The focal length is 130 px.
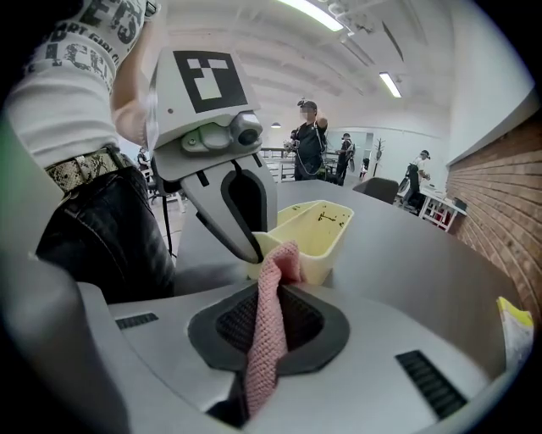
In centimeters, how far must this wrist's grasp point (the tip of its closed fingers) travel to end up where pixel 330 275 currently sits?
14.2

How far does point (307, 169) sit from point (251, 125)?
4.961 ft

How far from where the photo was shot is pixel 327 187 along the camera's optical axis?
27.81 inches

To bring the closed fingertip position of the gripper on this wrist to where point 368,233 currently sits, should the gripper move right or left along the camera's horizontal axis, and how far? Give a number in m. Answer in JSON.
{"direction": "right", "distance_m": 0.263}

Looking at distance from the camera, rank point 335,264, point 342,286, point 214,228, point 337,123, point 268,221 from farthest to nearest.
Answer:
point 337,123 > point 335,264 > point 342,286 > point 268,221 > point 214,228

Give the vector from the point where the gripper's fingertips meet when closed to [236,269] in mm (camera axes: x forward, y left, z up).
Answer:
(93, 55, -38)

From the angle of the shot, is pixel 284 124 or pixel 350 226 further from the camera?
pixel 284 124

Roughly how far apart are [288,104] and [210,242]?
617.0cm

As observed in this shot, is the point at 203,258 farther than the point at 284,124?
No

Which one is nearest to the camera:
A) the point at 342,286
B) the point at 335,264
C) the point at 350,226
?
the point at 342,286

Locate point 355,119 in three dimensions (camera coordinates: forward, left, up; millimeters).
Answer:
(3595, -3052, 3582)

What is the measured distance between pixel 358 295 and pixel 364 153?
17.886 ft

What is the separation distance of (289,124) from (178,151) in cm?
604.3

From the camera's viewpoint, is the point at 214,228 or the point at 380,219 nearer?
the point at 214,228

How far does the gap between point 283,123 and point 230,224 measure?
6.051m

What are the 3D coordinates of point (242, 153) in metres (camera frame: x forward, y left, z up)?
(0.110, 0.029, 0.058)

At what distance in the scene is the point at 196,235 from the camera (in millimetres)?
276

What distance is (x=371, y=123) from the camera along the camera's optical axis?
10.584 feet

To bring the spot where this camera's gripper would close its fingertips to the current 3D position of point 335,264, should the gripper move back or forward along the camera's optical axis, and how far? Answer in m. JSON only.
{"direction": "forward", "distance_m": 0.106}

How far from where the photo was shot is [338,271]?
0.197m

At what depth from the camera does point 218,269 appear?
0.645 ft

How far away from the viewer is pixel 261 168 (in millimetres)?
131

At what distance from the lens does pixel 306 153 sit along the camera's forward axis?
137.3 centimetres

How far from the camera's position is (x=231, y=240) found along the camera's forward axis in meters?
0.100

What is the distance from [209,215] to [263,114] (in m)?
6.174

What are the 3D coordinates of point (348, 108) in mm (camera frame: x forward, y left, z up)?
(3572, -2855, 4076)

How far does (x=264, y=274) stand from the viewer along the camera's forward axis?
0.311ft
